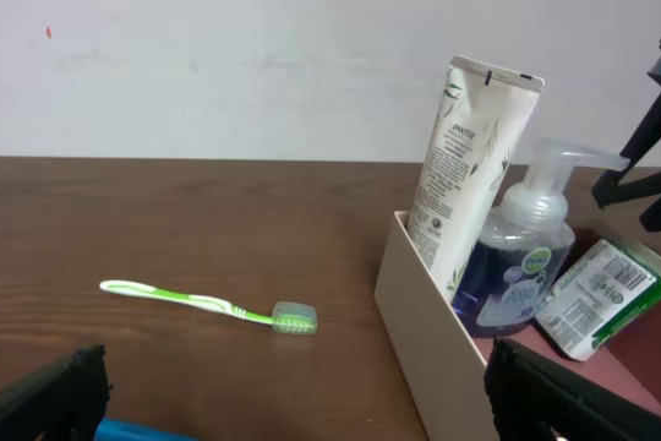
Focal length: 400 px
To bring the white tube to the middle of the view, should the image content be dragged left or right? Left
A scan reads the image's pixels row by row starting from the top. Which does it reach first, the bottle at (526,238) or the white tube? The white tube
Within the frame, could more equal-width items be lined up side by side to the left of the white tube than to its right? Yes
